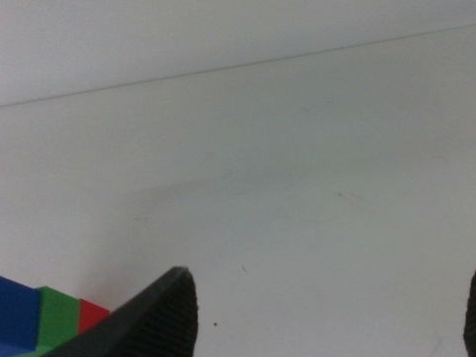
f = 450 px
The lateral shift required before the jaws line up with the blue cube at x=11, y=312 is 9.4in left.
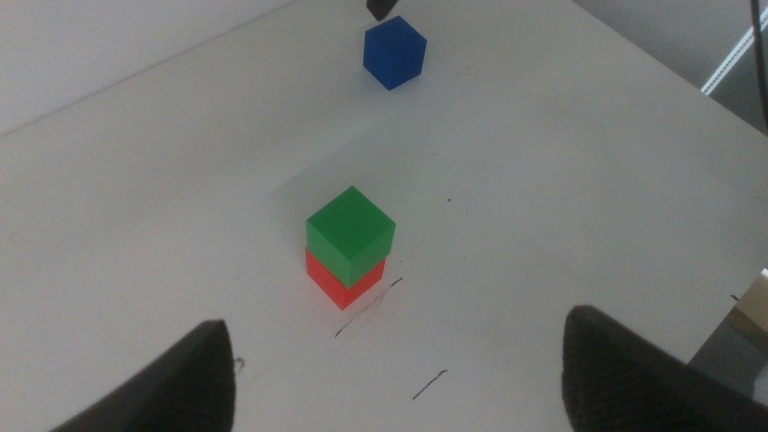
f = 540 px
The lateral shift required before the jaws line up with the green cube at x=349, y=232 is 1.2in left.
